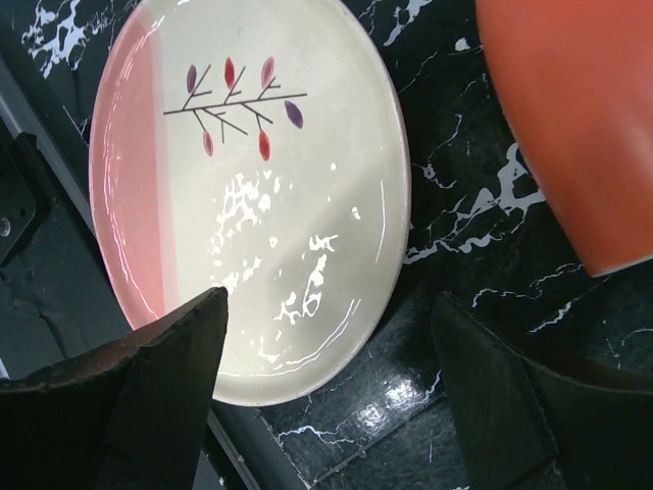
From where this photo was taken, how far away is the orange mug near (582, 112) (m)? 0.10 m or so.
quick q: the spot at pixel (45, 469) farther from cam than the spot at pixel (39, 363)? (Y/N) N
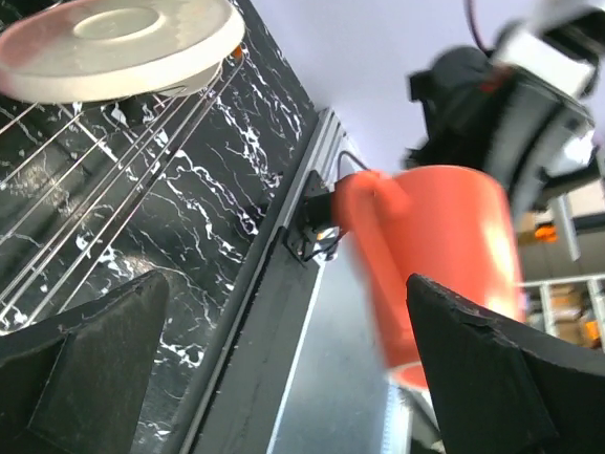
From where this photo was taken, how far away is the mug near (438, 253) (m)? 0.19 m or so.
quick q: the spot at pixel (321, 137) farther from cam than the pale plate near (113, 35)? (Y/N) Y
